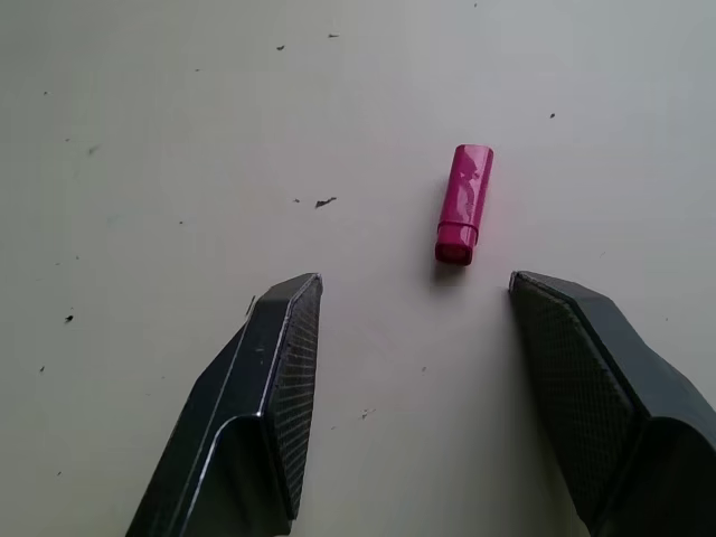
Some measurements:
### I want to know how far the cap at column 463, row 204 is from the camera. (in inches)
4.1

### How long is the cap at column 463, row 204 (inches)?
1.2

